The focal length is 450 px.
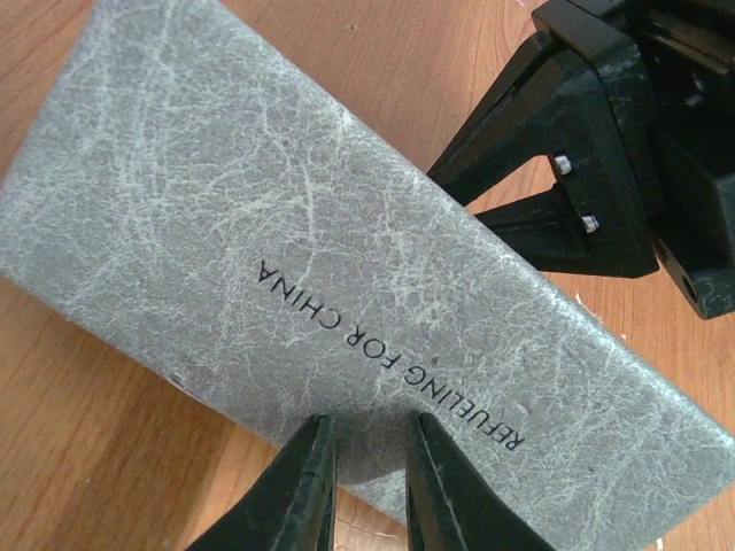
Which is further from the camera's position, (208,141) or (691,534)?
(691,534)

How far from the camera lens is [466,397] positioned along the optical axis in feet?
0.30

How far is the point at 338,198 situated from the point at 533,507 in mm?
83

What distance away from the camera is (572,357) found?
0.09m

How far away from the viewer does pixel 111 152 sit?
74mm

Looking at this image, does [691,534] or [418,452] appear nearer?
[418,452]

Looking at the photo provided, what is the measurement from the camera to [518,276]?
8.3cm

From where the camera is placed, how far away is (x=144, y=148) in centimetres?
7.4

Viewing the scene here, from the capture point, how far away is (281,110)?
0.07 metres

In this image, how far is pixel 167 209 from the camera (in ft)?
0.25

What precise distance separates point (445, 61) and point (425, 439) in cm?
19.4

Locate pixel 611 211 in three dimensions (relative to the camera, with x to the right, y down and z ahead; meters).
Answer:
(0.071, -0.019, 0.127)

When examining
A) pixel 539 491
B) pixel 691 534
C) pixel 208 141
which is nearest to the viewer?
pixel 208 141

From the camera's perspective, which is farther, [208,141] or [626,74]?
[626,74]

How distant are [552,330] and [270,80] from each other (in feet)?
0.22

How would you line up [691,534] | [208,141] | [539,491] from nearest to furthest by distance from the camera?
1. [208,141]
2. [539,491]
3. [691,534]

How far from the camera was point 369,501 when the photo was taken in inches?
3.96

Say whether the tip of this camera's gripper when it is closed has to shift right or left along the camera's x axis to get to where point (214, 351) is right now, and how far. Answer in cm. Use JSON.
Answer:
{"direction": "left", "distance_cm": 3.0}

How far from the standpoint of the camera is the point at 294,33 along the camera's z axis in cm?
17.7

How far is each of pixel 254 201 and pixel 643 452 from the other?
0.10 meters

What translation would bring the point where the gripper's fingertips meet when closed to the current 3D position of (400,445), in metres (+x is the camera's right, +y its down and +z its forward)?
(0.006, 0.001, 0.001)

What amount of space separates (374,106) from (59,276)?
139mm

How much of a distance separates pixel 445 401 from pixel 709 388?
0.726 feet

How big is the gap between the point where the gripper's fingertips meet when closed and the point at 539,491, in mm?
42

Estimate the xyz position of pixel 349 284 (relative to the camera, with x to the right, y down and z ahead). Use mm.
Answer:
(-3, 1, 82)

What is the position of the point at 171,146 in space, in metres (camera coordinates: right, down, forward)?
(-0.032, -0.022, 0.074)

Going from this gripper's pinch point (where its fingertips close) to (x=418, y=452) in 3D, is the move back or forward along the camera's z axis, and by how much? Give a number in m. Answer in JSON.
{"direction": "back", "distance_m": 0.018}
